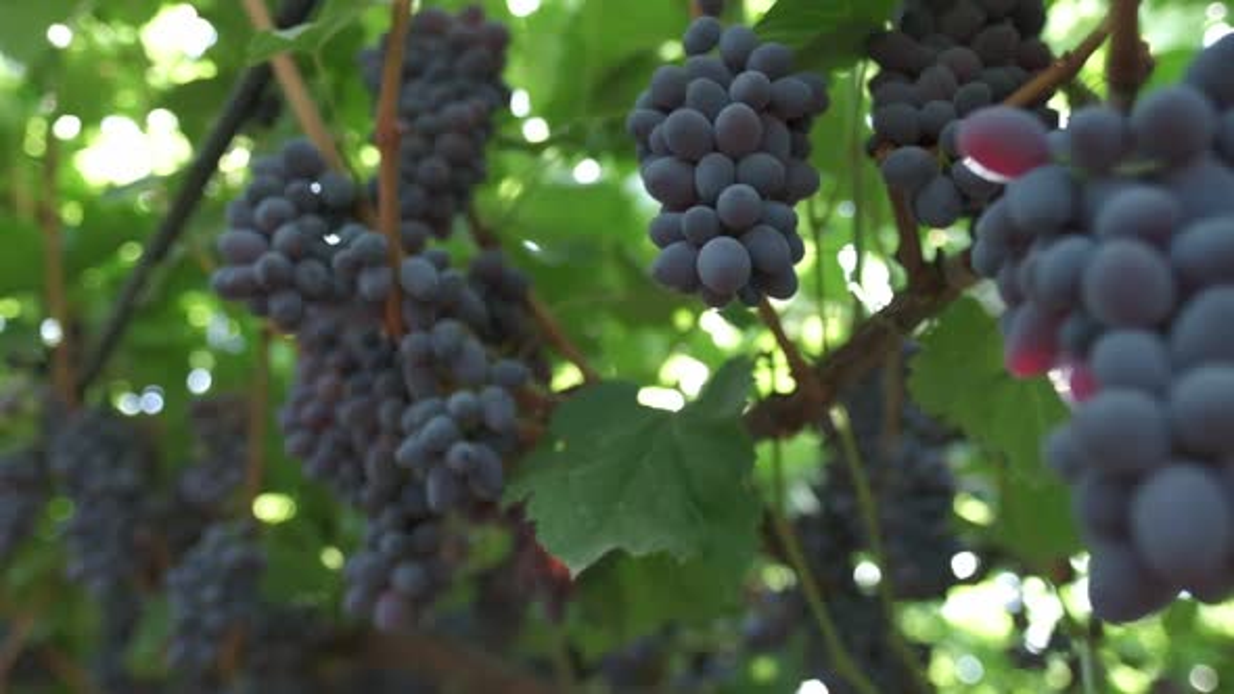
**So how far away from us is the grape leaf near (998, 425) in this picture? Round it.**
32 in.

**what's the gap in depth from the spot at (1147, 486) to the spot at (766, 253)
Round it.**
6 in.

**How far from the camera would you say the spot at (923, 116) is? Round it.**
25 in.

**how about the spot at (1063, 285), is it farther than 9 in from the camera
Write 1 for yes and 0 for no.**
1

